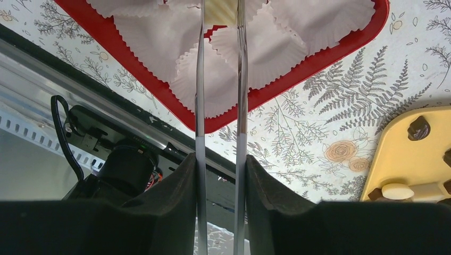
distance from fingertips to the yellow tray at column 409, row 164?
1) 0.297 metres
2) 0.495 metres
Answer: 1) 0.297 metres
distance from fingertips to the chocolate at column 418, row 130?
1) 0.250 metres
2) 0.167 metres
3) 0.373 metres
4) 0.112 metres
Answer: 1) 0.250 metres
